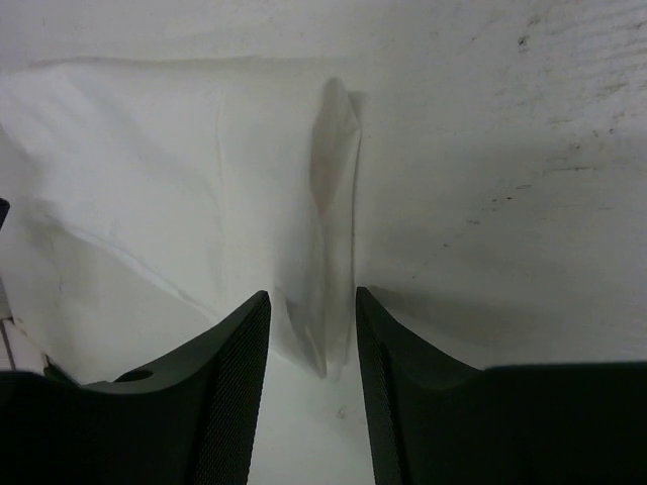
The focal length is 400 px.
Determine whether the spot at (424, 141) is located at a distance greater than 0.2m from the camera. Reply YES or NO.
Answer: NO
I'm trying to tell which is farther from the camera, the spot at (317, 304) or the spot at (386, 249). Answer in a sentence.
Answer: The spot at (317, 304) is further.
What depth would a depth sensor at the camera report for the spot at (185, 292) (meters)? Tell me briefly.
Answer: Depth: 0.236m.
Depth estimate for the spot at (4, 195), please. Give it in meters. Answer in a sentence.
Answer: I'd say 0.468m.
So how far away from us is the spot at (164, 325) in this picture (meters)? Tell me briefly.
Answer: 0.268m.
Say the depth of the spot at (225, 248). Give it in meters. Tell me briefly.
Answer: 0.199m.
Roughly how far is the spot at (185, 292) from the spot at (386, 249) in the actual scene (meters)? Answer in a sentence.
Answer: I'd say 0.145m.
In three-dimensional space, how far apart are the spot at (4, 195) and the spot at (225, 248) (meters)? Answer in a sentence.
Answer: It comes to 0.432m.
